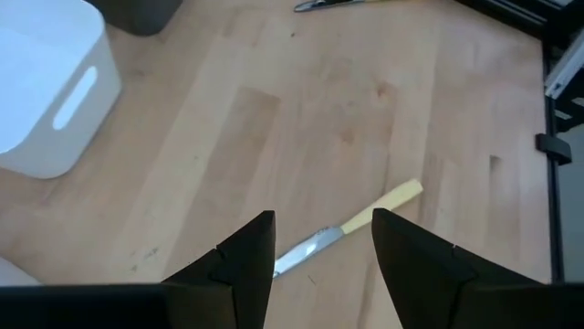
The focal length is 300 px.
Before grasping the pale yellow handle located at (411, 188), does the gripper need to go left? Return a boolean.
False
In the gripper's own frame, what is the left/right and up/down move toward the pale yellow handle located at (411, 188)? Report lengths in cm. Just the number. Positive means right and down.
[11.8, 7.8]
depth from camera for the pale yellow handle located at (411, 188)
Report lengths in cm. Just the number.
32.6
